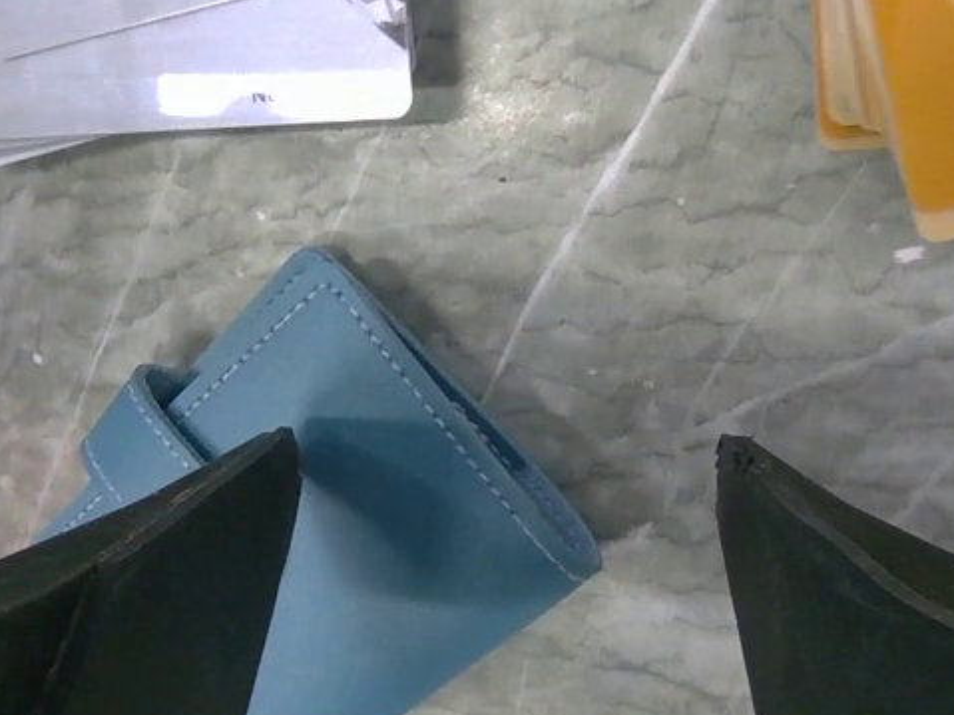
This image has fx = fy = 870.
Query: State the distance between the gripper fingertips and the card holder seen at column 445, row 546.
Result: Roughly 2.0 cm.
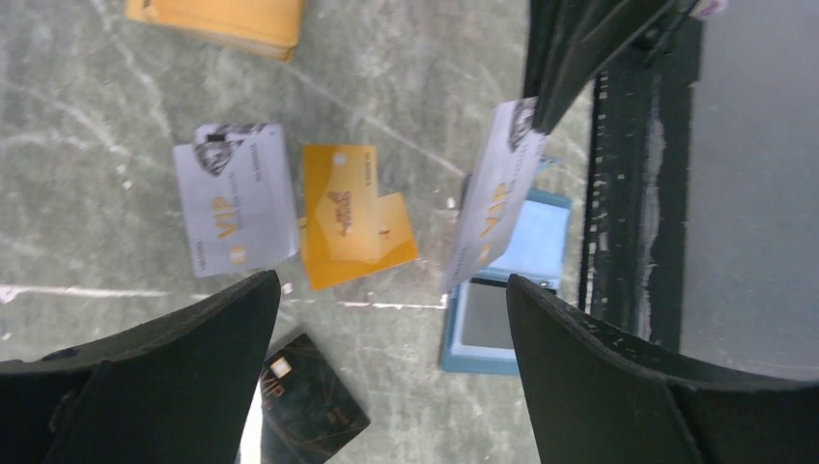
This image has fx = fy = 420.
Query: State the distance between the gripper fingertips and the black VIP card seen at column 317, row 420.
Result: Roughly 19.1 cm.
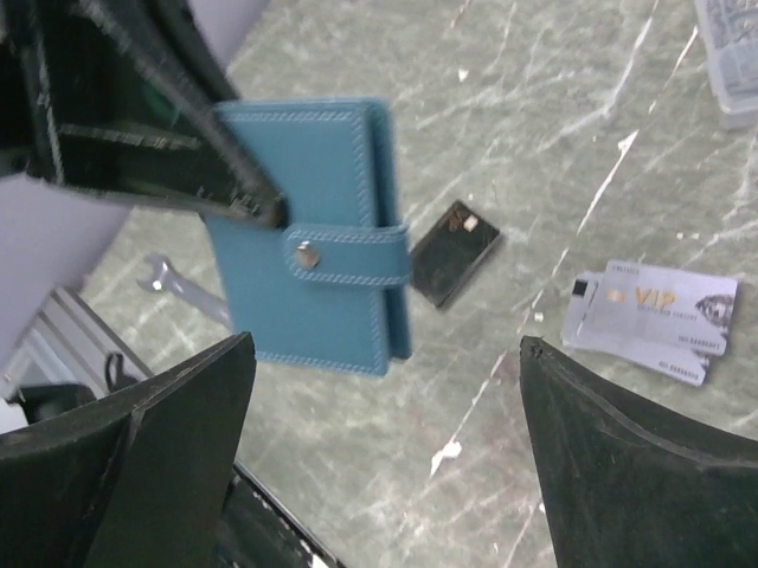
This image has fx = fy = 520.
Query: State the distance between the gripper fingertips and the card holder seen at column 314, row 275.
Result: Roughly 5.3 cm.
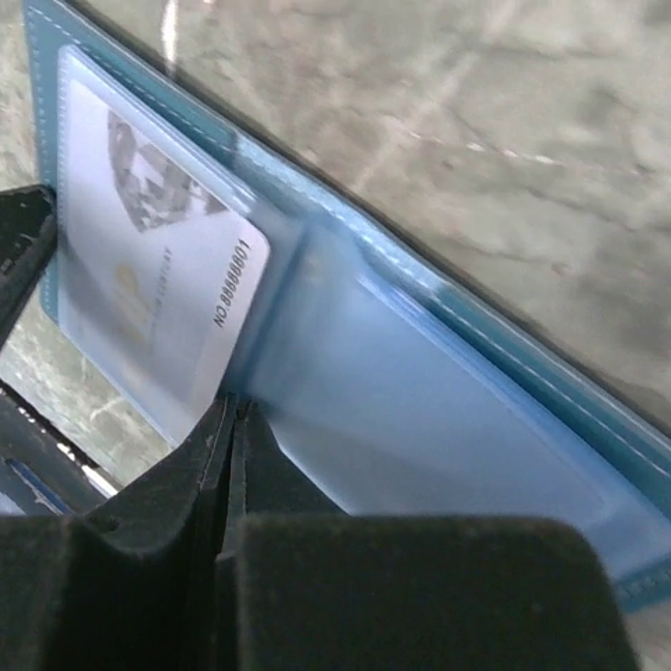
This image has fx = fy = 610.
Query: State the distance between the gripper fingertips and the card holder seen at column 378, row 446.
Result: Roughly 3.9 cm.
